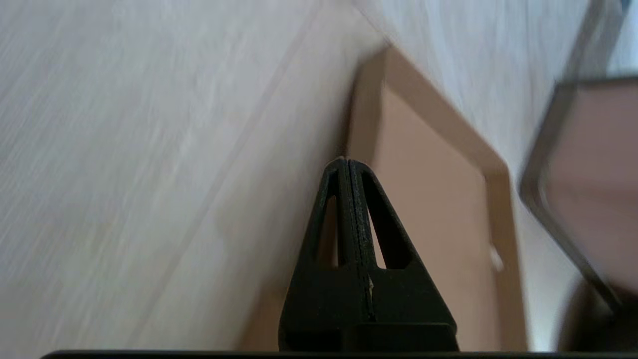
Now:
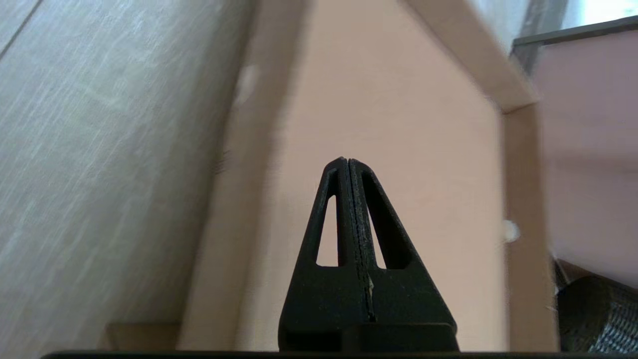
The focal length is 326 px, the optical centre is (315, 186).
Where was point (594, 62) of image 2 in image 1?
[625, 111]
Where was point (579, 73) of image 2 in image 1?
[611, 120]
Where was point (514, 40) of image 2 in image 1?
[557, 86]
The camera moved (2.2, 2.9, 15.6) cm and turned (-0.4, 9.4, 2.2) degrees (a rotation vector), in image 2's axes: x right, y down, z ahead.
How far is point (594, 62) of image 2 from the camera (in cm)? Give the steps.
In image 1: (625, 111)
Lens distortion: too large to triangulate
Estimated depth ≈ 45.3 cm
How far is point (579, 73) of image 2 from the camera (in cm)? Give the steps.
In image 1: (611, 120)
Lens distortion: too large to triangulate
Estimated depth ≈ 46.0 cm
